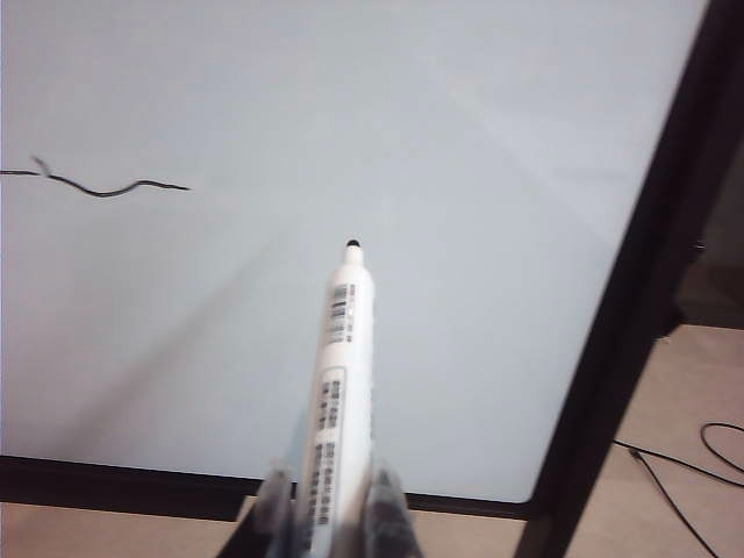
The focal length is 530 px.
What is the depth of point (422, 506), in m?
0.413
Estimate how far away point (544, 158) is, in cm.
29.6
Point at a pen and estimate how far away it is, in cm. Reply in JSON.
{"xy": [338, 385], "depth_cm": 10.5}
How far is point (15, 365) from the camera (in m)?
0.364
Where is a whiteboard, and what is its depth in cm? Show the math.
Position in the image: (465, 152)
Edge pixels: (11, 251), (616, 251)
Apparent size = 616 - 11 = 605 px
Real size ≈ 36.9 cm
Distance = focal length * real size / apparent size = 530 * 36.9 / 605 = 32.3 cm
